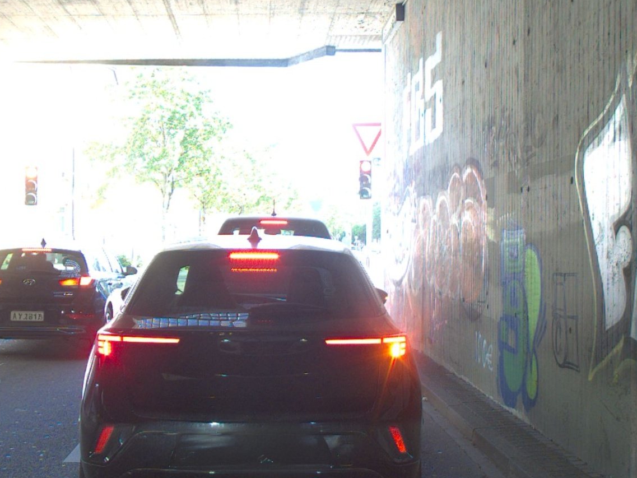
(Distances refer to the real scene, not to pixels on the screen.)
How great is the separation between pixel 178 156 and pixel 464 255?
149 ft

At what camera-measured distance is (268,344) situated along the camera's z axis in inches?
164

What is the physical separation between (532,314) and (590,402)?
134 cm

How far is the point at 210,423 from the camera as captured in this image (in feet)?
13.9

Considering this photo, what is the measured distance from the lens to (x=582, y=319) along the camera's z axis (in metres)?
6.27

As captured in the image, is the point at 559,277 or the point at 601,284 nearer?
the point at 601,284

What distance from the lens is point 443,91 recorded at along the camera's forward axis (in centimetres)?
1090

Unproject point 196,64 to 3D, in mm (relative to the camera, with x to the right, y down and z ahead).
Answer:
(-2379, -3233, 17541)

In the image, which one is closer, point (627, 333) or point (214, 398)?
point (214, 398)

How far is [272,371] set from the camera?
4.28 meters

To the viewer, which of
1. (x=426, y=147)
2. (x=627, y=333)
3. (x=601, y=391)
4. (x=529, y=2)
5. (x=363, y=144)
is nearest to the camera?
(x=627, y=333)

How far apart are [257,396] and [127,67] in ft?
46.6

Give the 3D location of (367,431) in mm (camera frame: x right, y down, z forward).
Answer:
(241, 896, 4433)

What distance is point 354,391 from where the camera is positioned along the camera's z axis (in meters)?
4.40

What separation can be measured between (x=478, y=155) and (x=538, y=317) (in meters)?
2.42

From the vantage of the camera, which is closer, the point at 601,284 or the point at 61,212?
the point at 601,284

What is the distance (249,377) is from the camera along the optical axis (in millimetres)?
4186

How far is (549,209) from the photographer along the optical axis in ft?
22.8

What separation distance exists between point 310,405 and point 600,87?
309 cm

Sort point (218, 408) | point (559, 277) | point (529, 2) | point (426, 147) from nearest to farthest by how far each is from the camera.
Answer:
1. point (218, 408)
2. point (559, 277)
3. point (529, 2)
4. point (426, 147)

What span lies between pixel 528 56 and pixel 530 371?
247cm

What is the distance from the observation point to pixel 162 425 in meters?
4.11

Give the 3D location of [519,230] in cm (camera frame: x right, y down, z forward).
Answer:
(172, -7, 780)
